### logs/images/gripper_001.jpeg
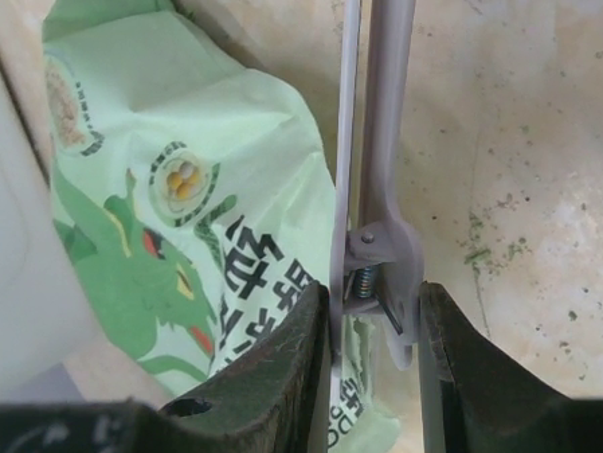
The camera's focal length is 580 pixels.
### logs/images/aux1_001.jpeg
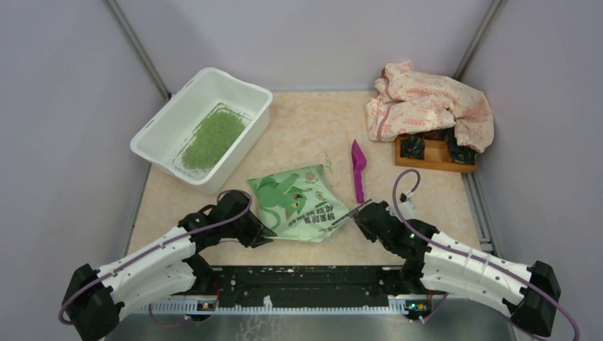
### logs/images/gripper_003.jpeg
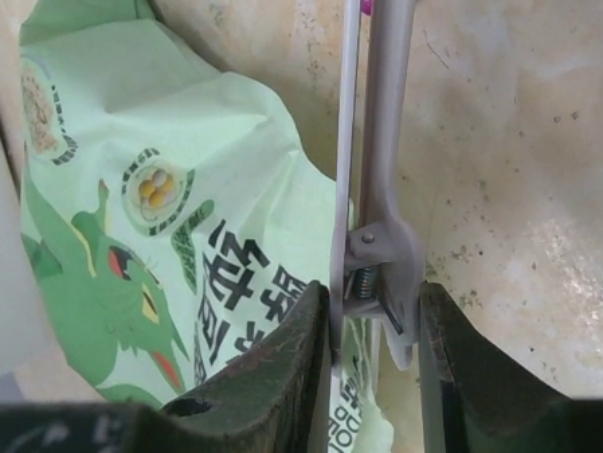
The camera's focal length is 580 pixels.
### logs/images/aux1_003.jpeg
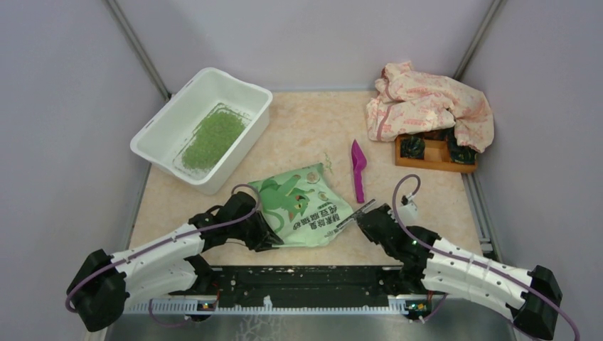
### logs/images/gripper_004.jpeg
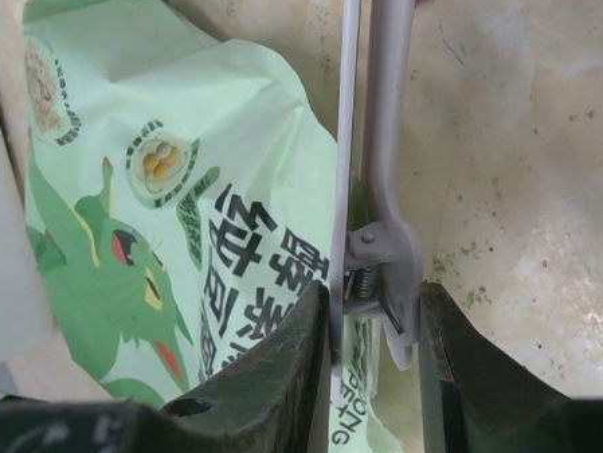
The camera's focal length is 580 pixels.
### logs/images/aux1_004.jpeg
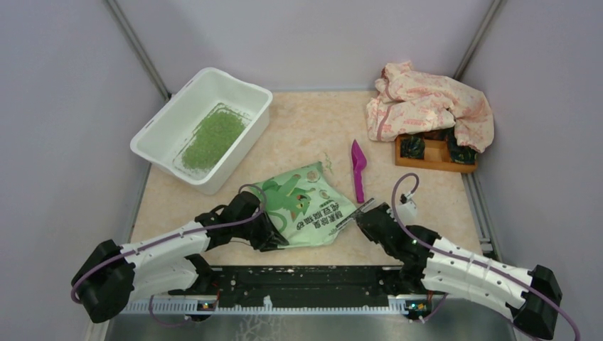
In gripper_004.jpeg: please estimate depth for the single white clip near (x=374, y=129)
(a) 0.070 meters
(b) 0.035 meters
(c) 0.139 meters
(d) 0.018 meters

c

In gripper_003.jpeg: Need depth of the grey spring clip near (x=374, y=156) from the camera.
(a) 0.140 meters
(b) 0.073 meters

a

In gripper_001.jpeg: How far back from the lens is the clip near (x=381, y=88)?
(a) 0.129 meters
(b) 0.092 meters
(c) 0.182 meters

a

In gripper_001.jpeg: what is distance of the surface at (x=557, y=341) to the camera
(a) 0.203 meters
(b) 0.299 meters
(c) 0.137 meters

a

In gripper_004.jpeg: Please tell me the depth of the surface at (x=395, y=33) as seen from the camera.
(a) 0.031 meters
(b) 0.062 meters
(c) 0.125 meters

c

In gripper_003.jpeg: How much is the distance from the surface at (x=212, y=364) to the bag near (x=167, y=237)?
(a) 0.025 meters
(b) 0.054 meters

b

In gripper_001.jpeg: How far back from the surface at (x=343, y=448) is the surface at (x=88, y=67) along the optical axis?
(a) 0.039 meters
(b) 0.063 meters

a

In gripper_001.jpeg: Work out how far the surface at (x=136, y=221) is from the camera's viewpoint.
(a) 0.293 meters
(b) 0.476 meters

a

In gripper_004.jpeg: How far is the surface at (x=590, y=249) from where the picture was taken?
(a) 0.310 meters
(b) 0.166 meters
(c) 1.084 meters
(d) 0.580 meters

b

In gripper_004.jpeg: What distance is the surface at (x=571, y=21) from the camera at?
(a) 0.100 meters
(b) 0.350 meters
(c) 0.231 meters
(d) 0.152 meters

d

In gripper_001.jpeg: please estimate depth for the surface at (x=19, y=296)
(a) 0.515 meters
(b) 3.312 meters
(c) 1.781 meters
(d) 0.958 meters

a

